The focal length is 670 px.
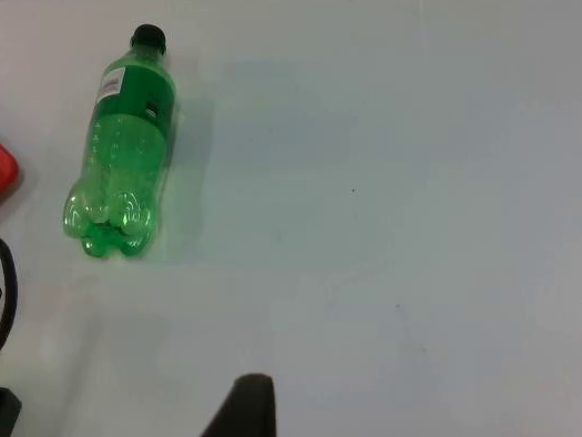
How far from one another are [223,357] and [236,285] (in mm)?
57

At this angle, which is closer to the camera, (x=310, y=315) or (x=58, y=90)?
(x=310, y=315)

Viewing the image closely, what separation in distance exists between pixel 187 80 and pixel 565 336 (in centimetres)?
39.2

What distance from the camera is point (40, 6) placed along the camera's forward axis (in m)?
0.726

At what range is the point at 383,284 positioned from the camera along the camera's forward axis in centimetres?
46.9

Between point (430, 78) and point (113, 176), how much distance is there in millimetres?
301

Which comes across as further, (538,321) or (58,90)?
(58,90)

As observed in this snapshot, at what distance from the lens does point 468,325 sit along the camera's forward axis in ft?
1.456

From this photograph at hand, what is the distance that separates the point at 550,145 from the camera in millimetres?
550

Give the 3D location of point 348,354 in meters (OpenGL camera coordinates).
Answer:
(0.037, -0.088, -0.434)

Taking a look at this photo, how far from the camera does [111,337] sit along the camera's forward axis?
1.486 ft

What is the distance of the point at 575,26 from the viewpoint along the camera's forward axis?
2.150 feet

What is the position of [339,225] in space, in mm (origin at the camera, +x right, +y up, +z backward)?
(37, -5, -505)

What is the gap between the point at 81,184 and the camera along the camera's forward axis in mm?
486

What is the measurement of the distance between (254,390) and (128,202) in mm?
386

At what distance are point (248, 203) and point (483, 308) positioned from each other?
19.2cm

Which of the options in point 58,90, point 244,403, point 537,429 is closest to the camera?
point 244,403

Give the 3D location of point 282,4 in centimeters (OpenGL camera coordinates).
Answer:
(-0.9, 22.0, -70.4)

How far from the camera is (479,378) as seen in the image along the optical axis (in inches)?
16.48

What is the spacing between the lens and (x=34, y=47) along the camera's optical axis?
0.676m

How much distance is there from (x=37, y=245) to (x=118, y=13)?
305mm

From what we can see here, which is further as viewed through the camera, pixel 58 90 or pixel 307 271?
pixel 58 90

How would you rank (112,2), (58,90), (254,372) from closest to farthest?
(254,372), (58,90), (112,2)
